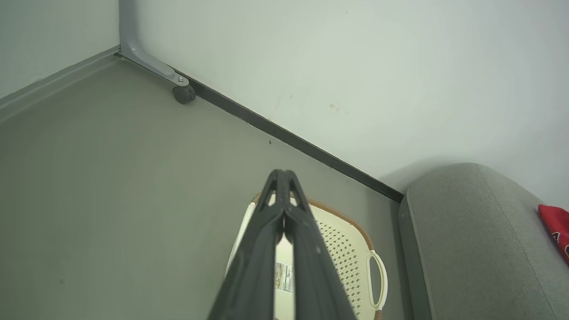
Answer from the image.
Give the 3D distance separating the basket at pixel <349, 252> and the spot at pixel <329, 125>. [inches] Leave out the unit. 15.1
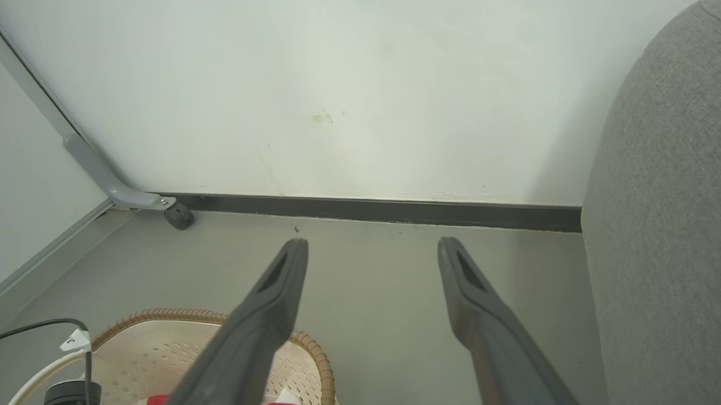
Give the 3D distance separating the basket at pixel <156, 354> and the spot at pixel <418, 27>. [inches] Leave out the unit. 19.4
